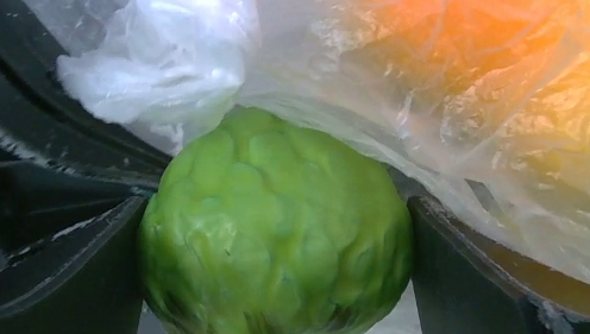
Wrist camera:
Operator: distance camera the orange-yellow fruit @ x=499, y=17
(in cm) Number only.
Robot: 16.3
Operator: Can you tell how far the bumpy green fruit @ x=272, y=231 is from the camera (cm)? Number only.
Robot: 10.8
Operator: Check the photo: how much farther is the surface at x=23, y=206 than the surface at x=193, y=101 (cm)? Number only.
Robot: 2.3
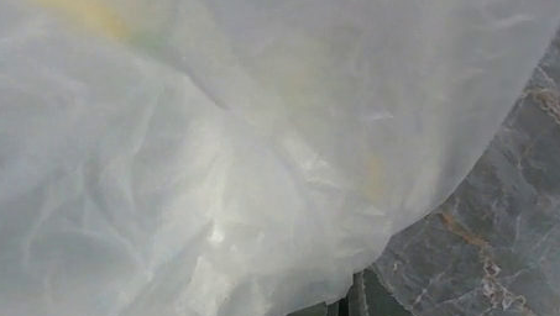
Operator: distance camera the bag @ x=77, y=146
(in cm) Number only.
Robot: 19.0
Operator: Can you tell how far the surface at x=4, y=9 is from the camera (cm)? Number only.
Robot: 20.0
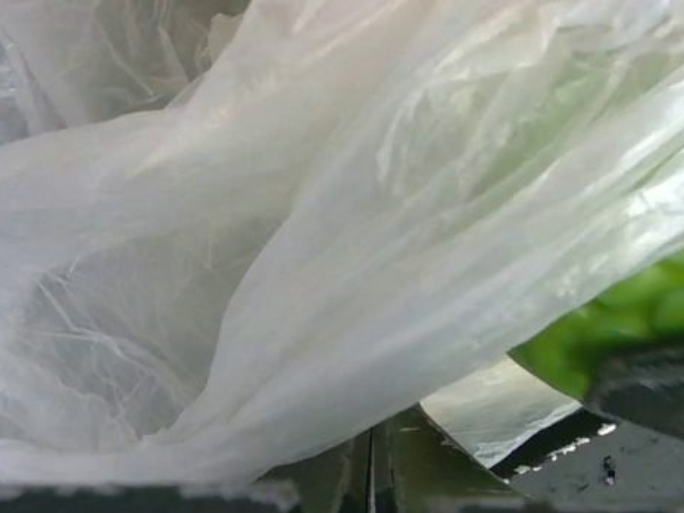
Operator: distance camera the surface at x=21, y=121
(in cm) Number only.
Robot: 14.5
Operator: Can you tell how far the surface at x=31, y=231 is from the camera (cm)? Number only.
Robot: 14.1
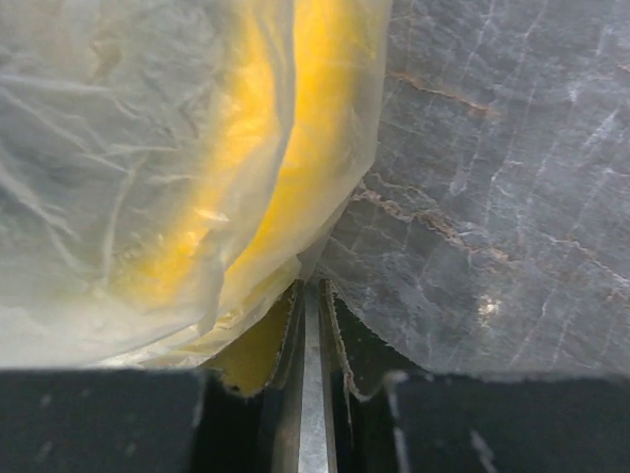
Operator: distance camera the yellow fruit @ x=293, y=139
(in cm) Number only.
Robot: 15.3
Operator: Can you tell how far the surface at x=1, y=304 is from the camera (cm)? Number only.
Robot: 17.3
